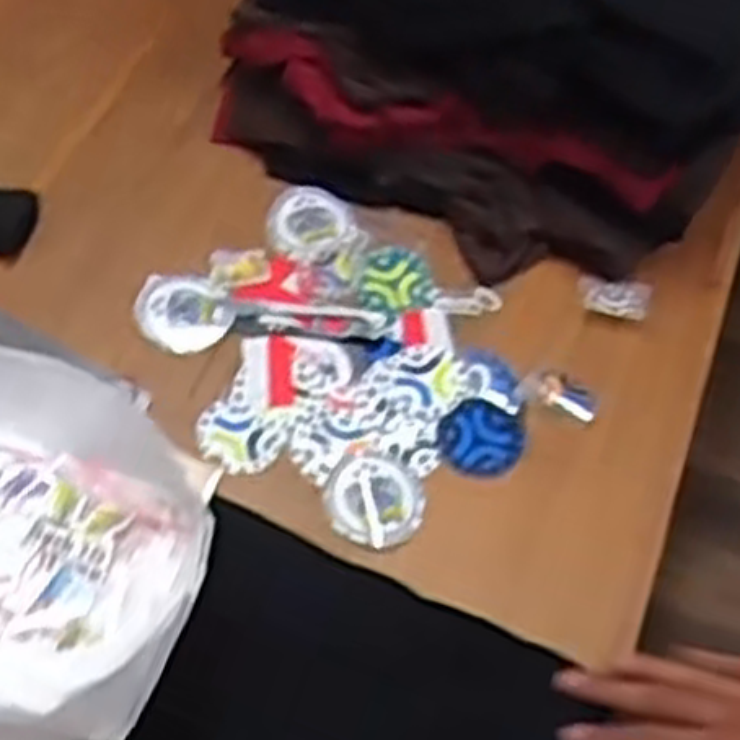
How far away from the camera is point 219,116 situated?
34.94 inches

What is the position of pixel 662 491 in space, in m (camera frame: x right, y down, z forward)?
(0.183, 0.076, 0.784)

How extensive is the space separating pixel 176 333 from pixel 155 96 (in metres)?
0.195

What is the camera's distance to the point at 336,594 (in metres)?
0.673

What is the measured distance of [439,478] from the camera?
77.2 centimetres

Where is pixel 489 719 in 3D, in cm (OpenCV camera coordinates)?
(6.6, 19.4, 69.3)

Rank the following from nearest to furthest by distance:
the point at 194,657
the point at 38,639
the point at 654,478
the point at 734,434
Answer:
the point at 38,639, the point at 194,657, the point at 654,478, the point at 734,434

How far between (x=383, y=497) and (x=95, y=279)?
0.260 m

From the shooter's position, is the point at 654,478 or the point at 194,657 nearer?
the point at 194,657

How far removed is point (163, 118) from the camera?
88.8 cm

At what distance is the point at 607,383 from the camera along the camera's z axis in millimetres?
816

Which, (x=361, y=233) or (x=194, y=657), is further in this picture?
(x=361, y=233)

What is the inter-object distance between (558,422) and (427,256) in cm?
15.6

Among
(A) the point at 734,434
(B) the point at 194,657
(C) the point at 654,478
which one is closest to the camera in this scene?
(B) the point at 194,657

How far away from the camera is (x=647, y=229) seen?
0.834 metres

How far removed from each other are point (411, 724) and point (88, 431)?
270 millimetres

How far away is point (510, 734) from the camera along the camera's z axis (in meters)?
0.699

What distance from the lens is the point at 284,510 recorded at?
74.4cm

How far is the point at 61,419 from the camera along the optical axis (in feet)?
1.850

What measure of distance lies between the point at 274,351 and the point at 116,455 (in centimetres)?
25.1

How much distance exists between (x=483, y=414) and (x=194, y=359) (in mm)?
195

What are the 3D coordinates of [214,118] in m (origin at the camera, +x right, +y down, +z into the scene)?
(-0.115, -0.185, 0.892)

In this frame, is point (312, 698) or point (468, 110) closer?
point (312, 698)
